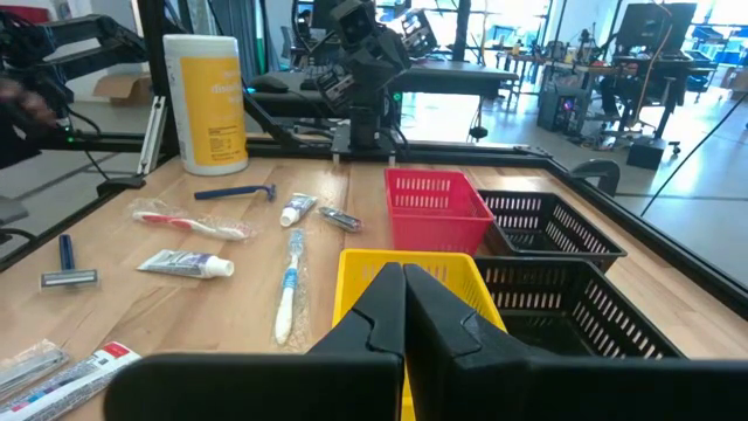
How far into the scene is the yellow basket @ (450, 267), counting from the camera? In centimetres, please. Number only. Answer: 33.1
right of the claw: the yellow basket @ (450, 267)? (Y/N) Answer: Y
Is the separation between the black basket @ (541, 229) and the tool tip below 30 centimetres? (Y/N) Answer: N
